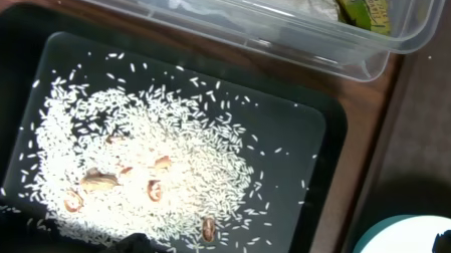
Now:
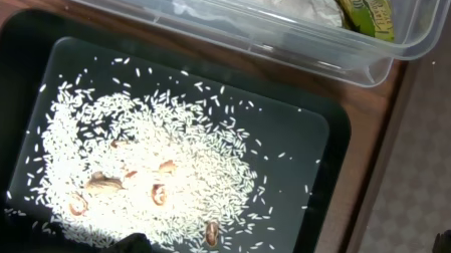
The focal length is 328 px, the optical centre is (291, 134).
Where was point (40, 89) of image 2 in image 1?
[33, 85]
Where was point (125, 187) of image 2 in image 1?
[120, 183]
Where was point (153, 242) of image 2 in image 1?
[150, 239]
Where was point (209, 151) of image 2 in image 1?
[205, 146]
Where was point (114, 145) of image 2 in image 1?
[108, 141]
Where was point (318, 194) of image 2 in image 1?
[315, 189]
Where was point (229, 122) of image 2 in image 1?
[225, 118]
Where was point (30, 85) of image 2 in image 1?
[23, 81]
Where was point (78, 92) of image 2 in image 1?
[72, 88]
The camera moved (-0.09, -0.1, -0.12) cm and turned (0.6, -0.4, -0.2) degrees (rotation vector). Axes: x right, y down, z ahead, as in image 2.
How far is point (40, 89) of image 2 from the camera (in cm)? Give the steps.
Same point in image 1: (33, 85)
Lens distortion: small
Corrected for the turn = (33, 85) rotated by (-0.6, 0.4, 0.2) degrees = (37, 88)
Parallax in x = 37 - 40 = -3 px, too small to triangulate
Depth by eye ≈ 27.7 cm
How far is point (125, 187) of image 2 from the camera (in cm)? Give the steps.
Same point in image 1: (120, 183)
Lens distortion: small
Corrected for the turn = (120, 183) rotated by (-0.6, 0.4, 0.2) degrees = (122, 186)
Parallax in x = 122 - 125 = -3 px, too small to triangulate
Depth by eye ≈ 27.9 cm
